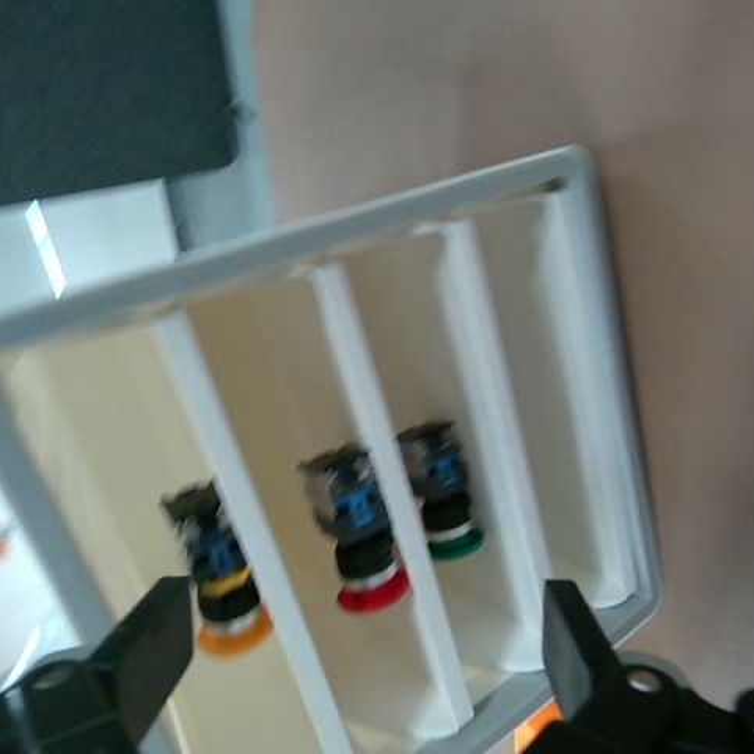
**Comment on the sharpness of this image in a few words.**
Soft and somewhat blurry.

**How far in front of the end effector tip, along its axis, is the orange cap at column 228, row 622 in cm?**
10.4 centimetres.

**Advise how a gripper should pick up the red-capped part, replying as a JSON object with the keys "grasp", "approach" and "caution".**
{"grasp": "close the fingers gently on opposite sides of the dark body", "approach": "come down from above into its compartment", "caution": "avoid hitting the white dividers or pressing on the red cap"}

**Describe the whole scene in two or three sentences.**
A pale tray with a grey rim is split by white dividers into four long compartments. Three of them each hold a push-button-like part with a black and blue body, one with an orange cap, one with a red cap and one with a green cap, while the rightmost compartment is empty. Black gripper fingers reach in from the bottom corners, and a plain pinkish-beige surface lies to the right.

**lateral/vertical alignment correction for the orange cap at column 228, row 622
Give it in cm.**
6.9 centimetres left, 5.5 centimetres down.

